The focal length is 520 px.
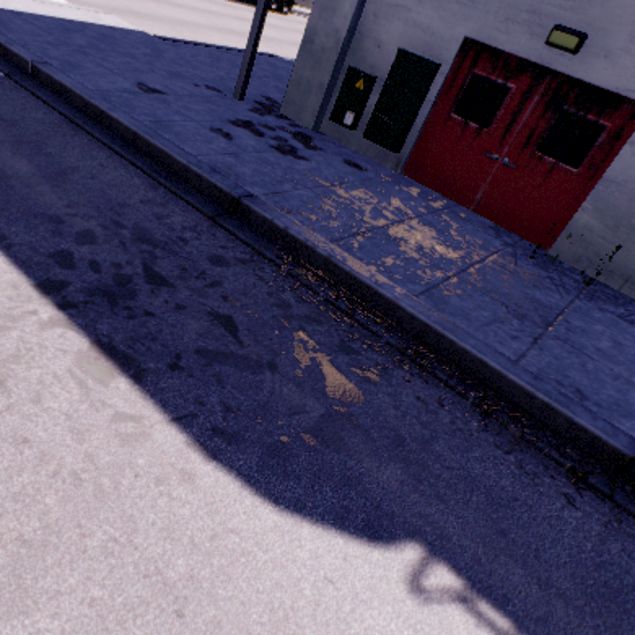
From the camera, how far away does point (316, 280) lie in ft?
19.9

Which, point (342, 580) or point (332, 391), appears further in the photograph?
point (332, 391)

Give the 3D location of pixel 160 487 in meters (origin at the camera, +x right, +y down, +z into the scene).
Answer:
(-1.00, 1.07, 3.12)

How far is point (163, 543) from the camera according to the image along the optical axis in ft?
9.30

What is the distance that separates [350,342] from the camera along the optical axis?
5371 mm

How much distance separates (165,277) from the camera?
5082 millimetres

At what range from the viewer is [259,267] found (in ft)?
19.6

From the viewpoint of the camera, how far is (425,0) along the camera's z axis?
31.1ft

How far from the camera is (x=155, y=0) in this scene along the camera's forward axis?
855 inches

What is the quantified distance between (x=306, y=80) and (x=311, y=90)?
222mm

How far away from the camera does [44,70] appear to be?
27.1 feet

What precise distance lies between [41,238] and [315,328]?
9.38 ft

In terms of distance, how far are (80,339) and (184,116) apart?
240 inches

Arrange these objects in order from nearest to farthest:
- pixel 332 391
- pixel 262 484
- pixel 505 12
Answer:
pixel 262 484
pixel 332 391
pixel 505 12

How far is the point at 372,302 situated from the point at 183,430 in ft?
10.1

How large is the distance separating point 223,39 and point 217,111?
11.2 meters

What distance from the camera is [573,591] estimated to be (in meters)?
3.79

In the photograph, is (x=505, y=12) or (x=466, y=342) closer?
(x=466, y=342)

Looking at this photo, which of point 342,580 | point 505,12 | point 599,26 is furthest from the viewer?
point 505,12

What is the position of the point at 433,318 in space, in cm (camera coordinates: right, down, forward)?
(119, 2, 583)

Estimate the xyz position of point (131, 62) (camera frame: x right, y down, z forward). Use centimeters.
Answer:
(-391, -526, 1063)

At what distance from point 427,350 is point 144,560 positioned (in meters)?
3.74

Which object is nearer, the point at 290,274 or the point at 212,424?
the point at 212,424
